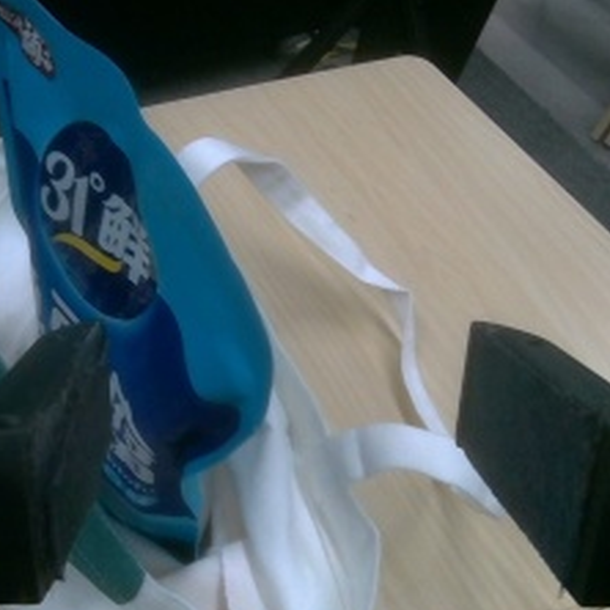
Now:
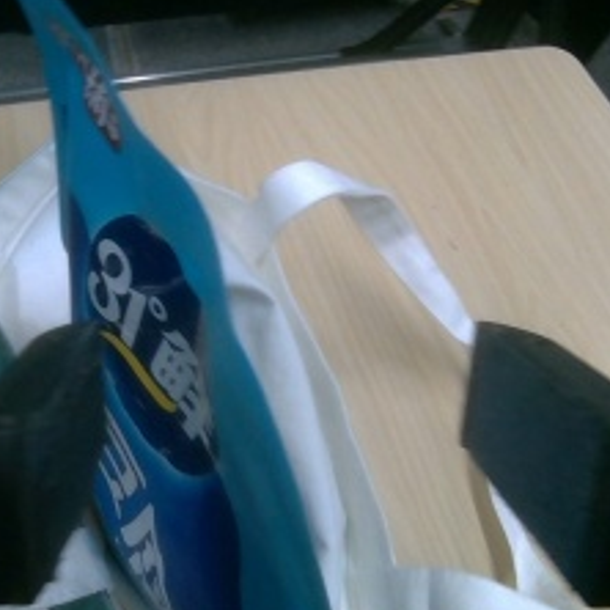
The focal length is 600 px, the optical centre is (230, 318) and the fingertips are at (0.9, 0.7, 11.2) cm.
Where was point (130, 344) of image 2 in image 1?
[80, 232]
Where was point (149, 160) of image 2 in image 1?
[82, 69]
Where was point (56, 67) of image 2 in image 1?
out of view
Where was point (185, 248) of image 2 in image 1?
[111, 126]
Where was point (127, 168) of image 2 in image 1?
[63, 87]
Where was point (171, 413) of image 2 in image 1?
[116, 272]
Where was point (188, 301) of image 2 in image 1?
[119, 160]
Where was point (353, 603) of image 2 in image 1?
[302, 483]
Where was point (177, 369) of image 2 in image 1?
[117, 228]
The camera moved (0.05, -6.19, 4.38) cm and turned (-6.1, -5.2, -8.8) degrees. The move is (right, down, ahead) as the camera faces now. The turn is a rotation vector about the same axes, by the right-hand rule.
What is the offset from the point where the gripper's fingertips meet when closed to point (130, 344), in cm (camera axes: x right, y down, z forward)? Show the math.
Match in image 1: (80, 232)
Lens distortion: small
Without the rotation = (80, 232) rotated by (6.1, 5.2, 8.8) degrees = (154, 150)
Disparity in y = 150 - 344 = -194 px
Pixels from centre = 150 - 318 = -168 px
Depth = (focal length * move down - pixels from centre * move ahead) / disparity = (600 * (-6.19) - (-168) * 4.38) / (-194) = (-3714 - (-735.84)) / (-194) = -2978.16 / (-194) = 15.4 cm
Right of the camera = (x - centre x) * depth / focal length = (130 - 230) * 15.4 / 600 = -2.6 cm
Down from the camera = (y - centre y) * depth / focal length = (344 - 318) * 15.4 / 600 = 0.7 cm
From the fingertips = (right, down, depth) - fingertips = (-2.6, 0.7, 15.4) - (0.9, 0.7, 11.2) = (-3.5, 0.0, 4.2) cm
Between the fingers? no
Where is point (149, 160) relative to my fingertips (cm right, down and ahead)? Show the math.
Match in image 1: (82, 69)
Lens distortion: small
Without the rotation = (82, 69) rotated by (6.1, 5.2, 8.8) degrees = (178, -22)
Disparity in y = -22 - 160 = -182 px
Pixels from centre = -22 - 318 = -340 px
Depth = (focal length * move down - pixels from centre * move ahead) / disparity = (600 * (-6.19) - (-340) * 4.38) / (-182) = (-3714 - (-1489.2)) / (-182) = -2224.8 / (-182) = 12.2 cm
Right of the camera = (x - centre x) * depth / focal length = (149 - 230) * 12.2 / 600 = -1.6 cm
Down from the camera = (y - centre y) * depth / focal length = (160 - 318) * 12.2 / 600 = -3.2 cm
From the fingertips = (right, down, depth) - fingertips = (-1.6, -3.2, 12.2) - (0.9, 0.7, 11.2) = (-2.5, -3.9, 1.0) cm
Between the fingers? no
